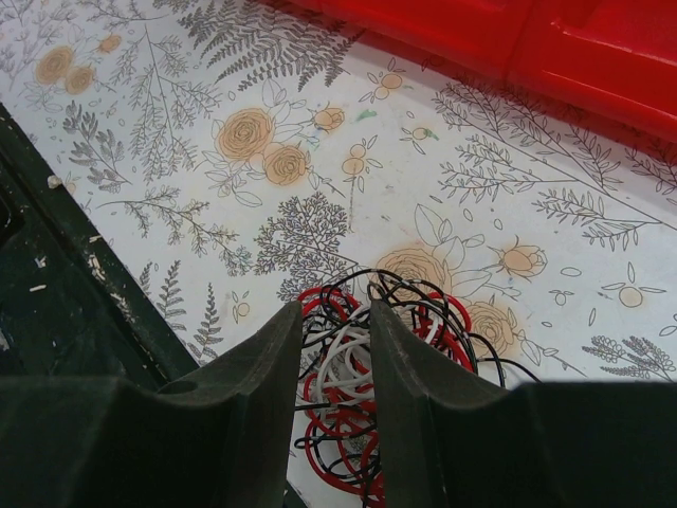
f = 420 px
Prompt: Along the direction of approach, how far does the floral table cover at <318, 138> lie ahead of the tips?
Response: Roughly 5.4 in ahead of the tips.

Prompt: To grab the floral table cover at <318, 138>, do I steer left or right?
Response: The floral table cover at <318, 138>? left.

